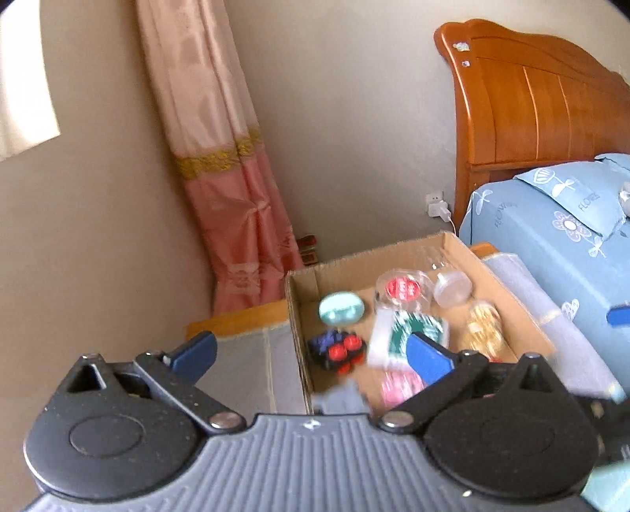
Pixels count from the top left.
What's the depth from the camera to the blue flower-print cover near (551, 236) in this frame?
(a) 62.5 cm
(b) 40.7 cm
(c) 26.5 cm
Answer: (a) 62.5 cm
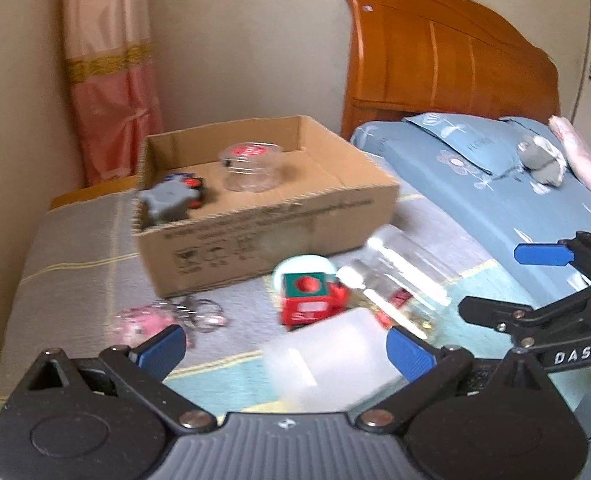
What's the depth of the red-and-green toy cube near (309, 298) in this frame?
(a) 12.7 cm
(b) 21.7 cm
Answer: (b) 21.7 cm
